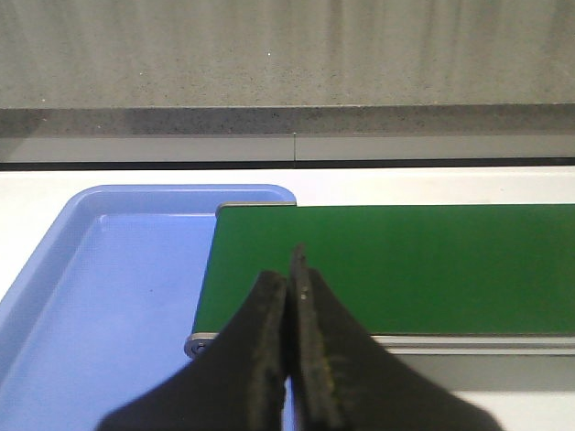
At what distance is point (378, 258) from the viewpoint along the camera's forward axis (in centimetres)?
38.6

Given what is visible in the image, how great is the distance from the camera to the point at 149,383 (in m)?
0.37

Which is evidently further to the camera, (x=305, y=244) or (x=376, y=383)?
(x=305, y=244)

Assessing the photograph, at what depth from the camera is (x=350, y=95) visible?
584 millimetres

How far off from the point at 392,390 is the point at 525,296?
0.33m

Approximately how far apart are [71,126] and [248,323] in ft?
1.92

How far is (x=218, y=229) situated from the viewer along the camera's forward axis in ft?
1.38

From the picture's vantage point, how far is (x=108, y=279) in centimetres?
46.2

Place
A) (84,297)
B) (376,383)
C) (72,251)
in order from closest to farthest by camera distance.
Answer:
(376,383), (84,297), (72,251)

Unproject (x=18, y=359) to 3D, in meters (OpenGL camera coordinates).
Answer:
(-0.229, -0.122, -0.390)

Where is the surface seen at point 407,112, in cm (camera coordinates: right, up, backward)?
(15.3, 13.2, -56.8)

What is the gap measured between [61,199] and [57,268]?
0.458 feet

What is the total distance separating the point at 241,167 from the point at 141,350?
0.30 meters

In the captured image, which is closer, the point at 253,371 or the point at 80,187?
the point at 253,371

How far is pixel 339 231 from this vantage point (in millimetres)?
415

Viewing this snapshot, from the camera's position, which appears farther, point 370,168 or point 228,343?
point 370,168

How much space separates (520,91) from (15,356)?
0.63 metres

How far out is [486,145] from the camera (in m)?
0.60

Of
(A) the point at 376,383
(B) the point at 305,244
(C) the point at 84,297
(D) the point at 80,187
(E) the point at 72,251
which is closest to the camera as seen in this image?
(A) the point at 376,383

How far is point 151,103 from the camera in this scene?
57.2 centimetres

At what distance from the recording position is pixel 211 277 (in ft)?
1.22

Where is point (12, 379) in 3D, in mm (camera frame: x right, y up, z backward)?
(-226, -134, -377)

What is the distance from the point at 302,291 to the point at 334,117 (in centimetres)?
49.6
